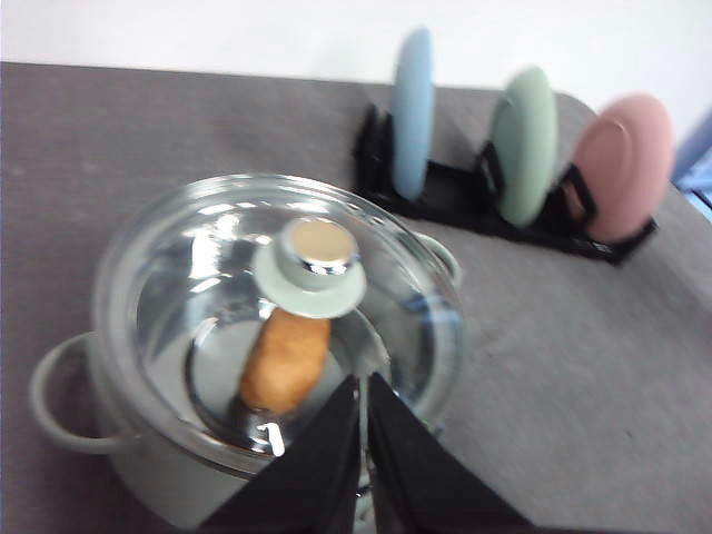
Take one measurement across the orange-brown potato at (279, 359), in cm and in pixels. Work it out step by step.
Real size ≈ 5.0 cm
Opposite edges: (253, 349), (319, 375)
Size in the image = √((319 - 253)² + (375 - 349)²) = 71 px
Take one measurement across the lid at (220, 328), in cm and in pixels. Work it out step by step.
Real size ≈ 25.6 cm
Opposite edges: (101, 364), (440, 263)
Size in the image = √((440 - 101)² + (364 - 263)²) = 354 px
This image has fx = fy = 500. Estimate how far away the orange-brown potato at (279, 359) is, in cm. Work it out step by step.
Depth = focal length · real size / size in the image = 500 · 5.0 / 71 = 35.2 cm
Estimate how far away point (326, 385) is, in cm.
43.6
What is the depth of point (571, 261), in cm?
71.8
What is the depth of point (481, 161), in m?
0.75
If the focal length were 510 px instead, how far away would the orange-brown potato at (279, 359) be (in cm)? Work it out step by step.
Depth = focal length · real size / size in the image = 510 · 5.0 / 71 = 35.9 cm
